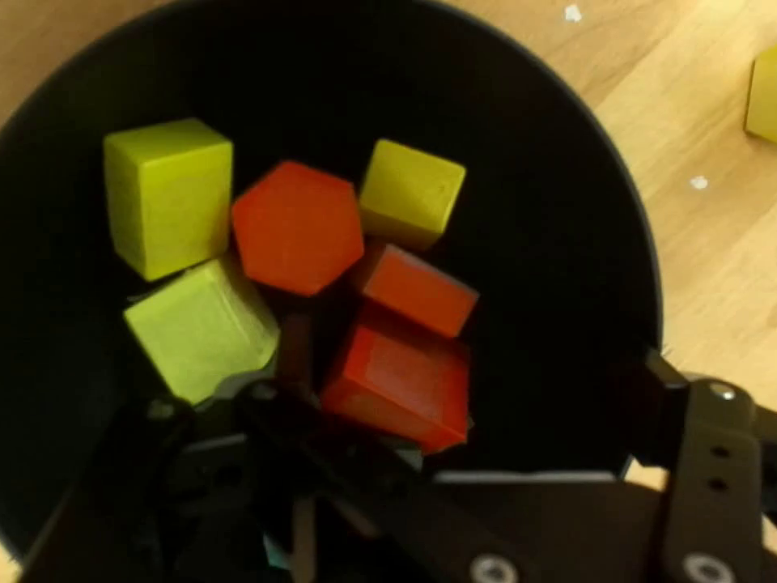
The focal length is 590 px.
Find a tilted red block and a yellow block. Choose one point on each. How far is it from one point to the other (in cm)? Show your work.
Tilted red block: at (405, 384), depth ≈ 16.8 cm
Yellow block: at (169, 203), depth ≈ 15.2 cm
Gap across the image ≈ 7.9 cm
Depth gap = 16.8 − 15.2 = 1.6 cm
Total distance = √(gap across the image² + depth gap²) = √(7.9² + 1.6²) = 8.1 cm
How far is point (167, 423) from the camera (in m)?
0.10
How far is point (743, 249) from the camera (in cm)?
22.4
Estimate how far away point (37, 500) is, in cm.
15.4
